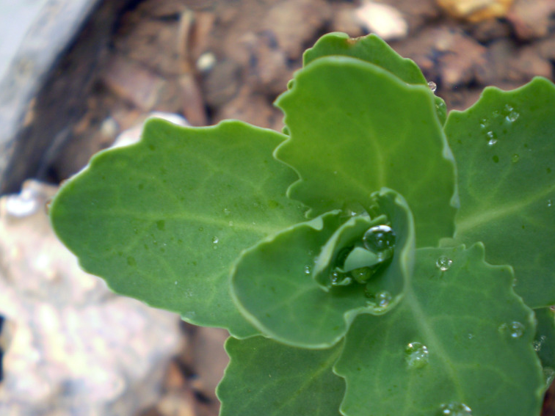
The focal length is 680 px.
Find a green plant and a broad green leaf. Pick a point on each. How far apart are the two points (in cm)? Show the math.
Green plant: at (375, 254), depth ~ 7.3 cm
Broad green leaf: at (178, 214), depth ~ 7.7 cm
Difference in the image plane ~ 2.2 cm
Depth difference = 7.7 - 7.3 = 0.4 cm
Straight-line distance = sqrt(difference in the image plane**2 + depth difference**2) = sqrt(2.2**2 + 0.4**2) = 2.2 cm
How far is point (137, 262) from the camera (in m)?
0.077
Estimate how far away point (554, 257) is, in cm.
7.8
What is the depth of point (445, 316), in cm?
7.4
